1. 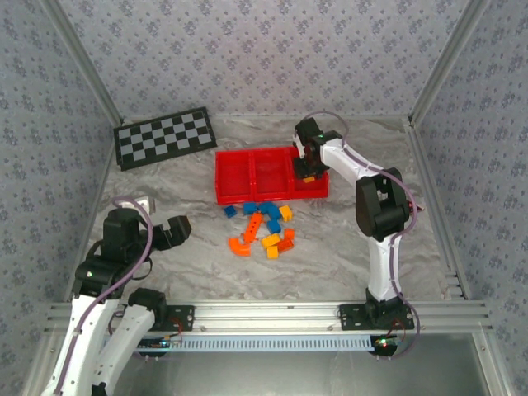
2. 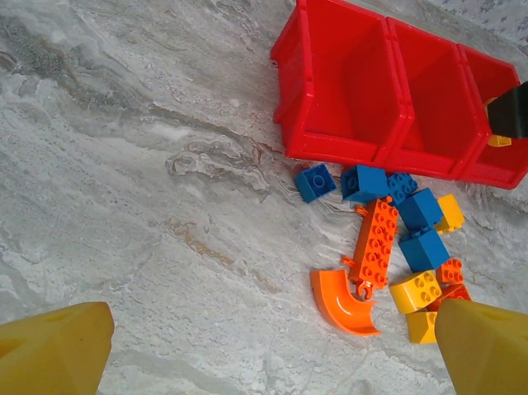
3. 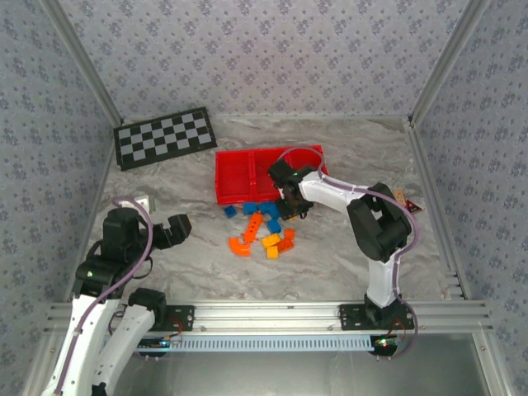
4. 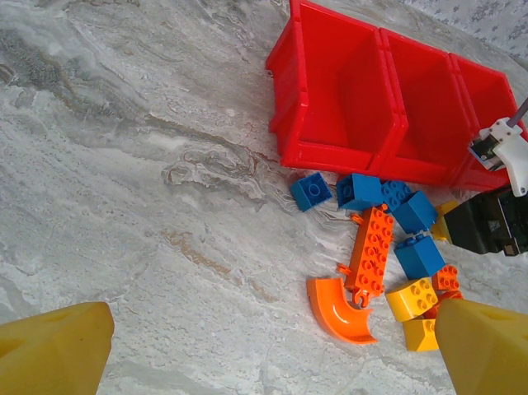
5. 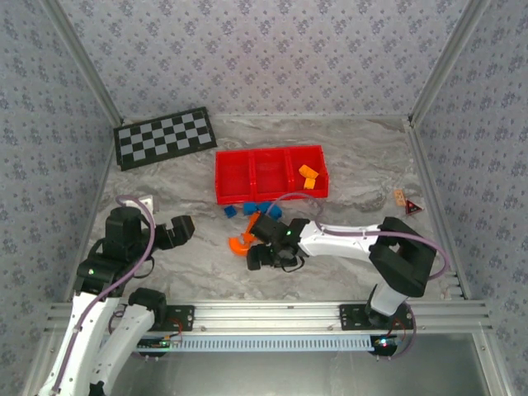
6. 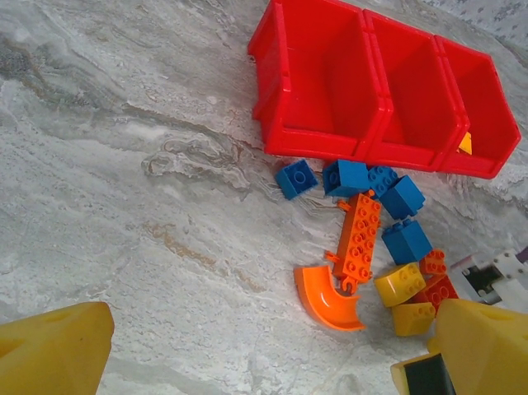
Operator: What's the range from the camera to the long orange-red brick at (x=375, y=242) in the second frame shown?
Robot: 34.5 centimeters
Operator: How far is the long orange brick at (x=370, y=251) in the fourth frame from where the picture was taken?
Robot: 34.7 centimeters
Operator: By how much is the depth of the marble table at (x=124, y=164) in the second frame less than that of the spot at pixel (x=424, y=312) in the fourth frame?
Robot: 6.2 centimeters
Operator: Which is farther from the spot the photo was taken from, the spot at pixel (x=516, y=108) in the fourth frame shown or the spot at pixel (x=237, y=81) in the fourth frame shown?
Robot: the spot at pixel (x=516, y=108) in the fourth frame shown
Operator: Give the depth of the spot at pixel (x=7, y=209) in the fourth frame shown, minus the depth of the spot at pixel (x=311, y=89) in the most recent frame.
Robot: -15.9 centimeters
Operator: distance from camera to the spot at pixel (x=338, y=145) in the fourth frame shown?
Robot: 40.0 centimeters
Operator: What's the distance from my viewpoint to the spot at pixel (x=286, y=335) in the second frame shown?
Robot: 29.6 centimeters
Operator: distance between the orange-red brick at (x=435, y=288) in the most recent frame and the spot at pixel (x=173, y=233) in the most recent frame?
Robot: 29.6 centimeters
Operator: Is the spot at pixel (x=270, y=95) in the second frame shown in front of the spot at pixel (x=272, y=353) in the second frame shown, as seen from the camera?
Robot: no
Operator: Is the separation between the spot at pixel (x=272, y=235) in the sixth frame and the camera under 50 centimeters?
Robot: yes
